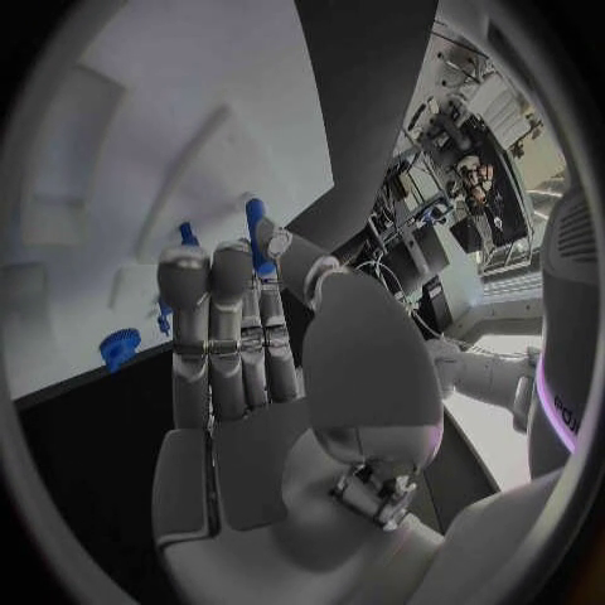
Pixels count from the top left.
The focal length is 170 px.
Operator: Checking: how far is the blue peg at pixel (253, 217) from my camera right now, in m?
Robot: 0.120 m.
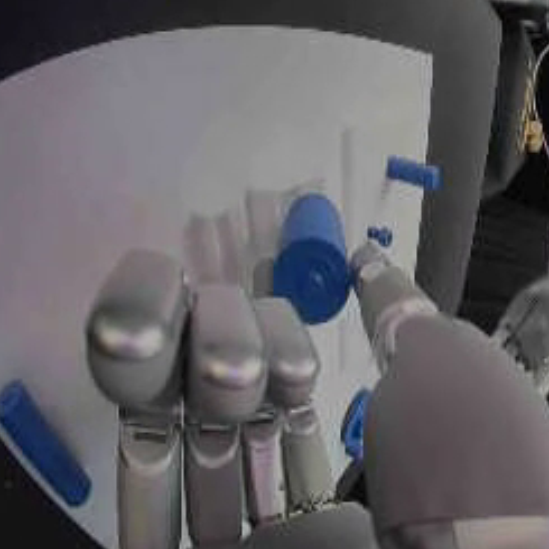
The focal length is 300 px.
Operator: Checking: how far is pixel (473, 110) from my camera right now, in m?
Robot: 0.413 m.
